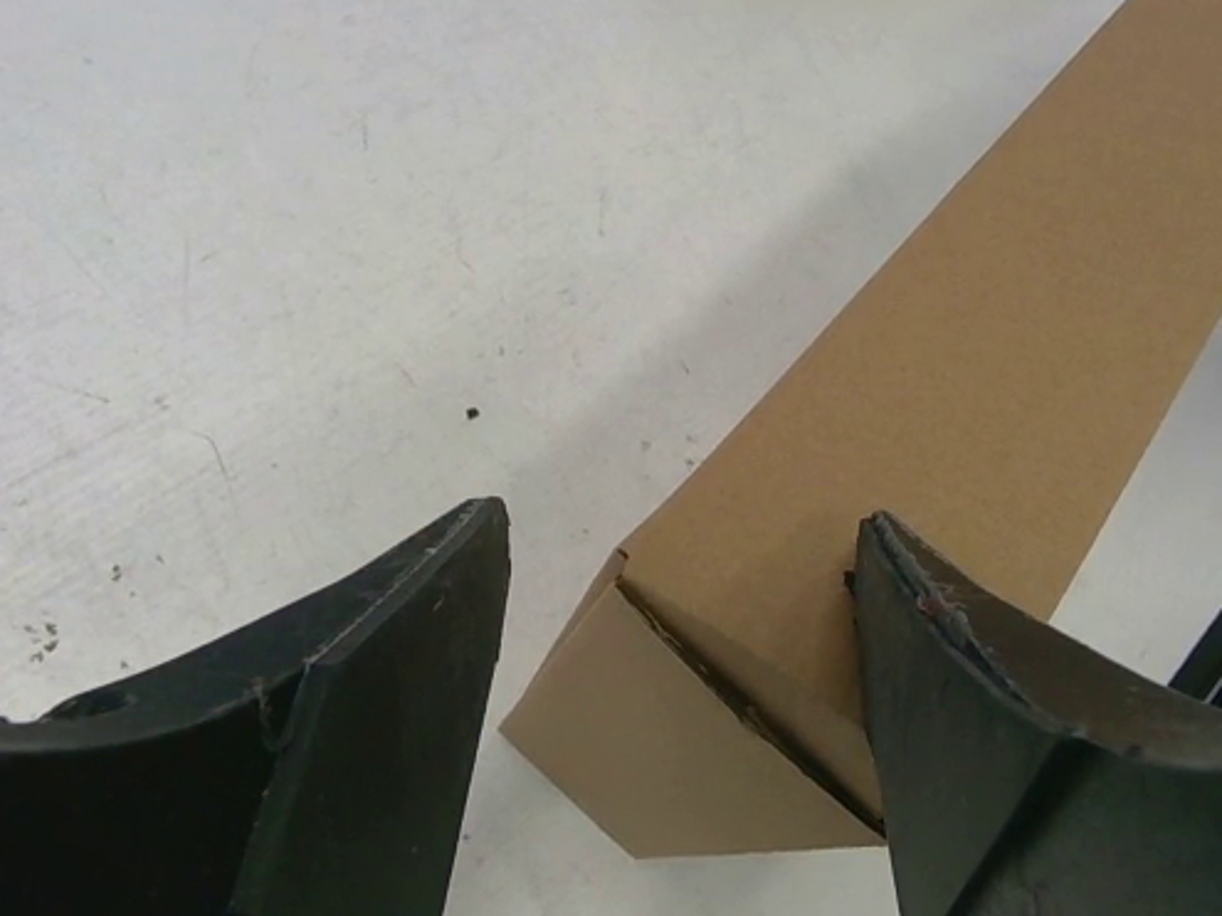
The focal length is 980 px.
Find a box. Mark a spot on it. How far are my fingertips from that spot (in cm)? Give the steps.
Where the fingertips would meet: at (675, 530), depth ≈ 14.9 cm
Box: at (991, 388), depth ≈ 17.5 cm
Forward = object depth - fingertip depth = 17.5 - 14.9 = 2.6 cm
Right of the fingertips ≈ 5.6 cm
Down from the fingertips ≈ -2.2 cm
Distance = √(forward² + right² + down²) = √(2.6² + 5.6² + (-2.2)²) = 6.6 cm
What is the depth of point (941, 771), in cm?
9.2
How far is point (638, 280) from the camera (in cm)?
39.0
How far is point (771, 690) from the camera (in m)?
0.15
